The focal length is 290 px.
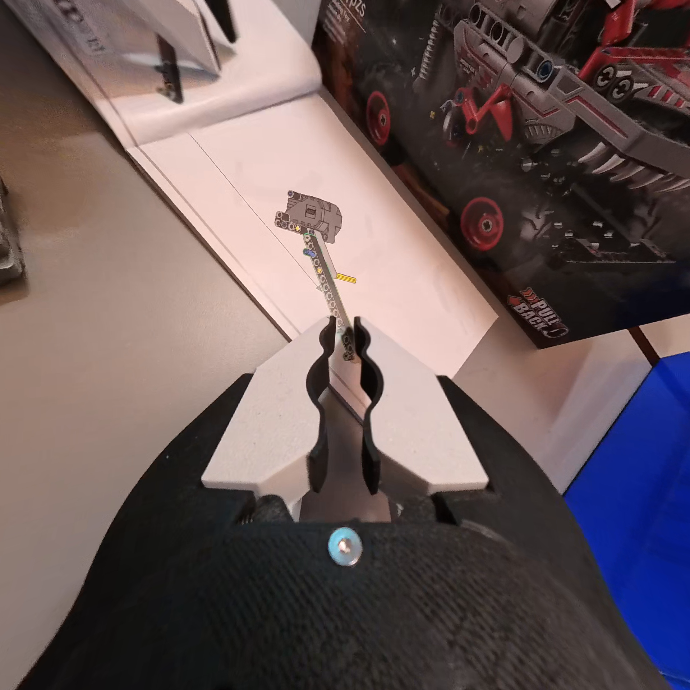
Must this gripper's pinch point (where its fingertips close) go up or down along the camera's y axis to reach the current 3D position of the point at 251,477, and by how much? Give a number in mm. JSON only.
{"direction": "down", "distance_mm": 44}

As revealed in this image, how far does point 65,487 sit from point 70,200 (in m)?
0.118

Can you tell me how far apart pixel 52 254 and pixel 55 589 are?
0.123 metres

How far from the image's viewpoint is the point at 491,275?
0.204m

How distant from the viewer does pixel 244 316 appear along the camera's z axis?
0.466 ft

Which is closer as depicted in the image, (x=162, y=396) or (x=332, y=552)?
(x=332, y=552)

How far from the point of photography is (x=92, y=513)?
104 millimetres

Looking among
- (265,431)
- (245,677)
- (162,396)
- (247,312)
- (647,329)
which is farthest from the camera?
(647,329)

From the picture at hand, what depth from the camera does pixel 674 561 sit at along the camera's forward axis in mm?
118

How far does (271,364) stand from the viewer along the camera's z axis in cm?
9.8

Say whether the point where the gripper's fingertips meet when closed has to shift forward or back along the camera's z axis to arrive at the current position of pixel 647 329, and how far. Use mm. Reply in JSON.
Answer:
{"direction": "forward", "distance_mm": 127}

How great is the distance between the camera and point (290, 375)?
0.094 m

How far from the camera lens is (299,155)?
177mm

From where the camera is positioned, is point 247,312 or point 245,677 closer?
point 245,677

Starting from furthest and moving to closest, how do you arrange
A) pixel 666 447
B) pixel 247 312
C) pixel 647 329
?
pixel 647 329 → pixel 666 447 → pixel 247 312

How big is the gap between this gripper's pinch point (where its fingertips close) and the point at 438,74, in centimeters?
13.8

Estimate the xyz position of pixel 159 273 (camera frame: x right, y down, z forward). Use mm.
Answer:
(-85, -33, 133)

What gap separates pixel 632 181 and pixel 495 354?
0.108 metres

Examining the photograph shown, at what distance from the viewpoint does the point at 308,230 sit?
0.166 meters

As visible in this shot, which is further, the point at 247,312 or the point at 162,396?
the point at 247,312

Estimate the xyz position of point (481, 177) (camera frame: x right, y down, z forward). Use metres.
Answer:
(0.080, -0.098, 0.170)

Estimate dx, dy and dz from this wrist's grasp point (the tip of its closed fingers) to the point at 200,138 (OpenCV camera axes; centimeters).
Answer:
(-7.7, -9.5, 0.1)

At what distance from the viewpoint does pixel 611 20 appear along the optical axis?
108mm

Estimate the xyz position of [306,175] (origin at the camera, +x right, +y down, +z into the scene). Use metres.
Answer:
(-0.023, -0.103, 0.175)

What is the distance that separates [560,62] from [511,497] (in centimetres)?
17.3

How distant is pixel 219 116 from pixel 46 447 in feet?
0.573

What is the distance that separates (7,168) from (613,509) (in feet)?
1.084
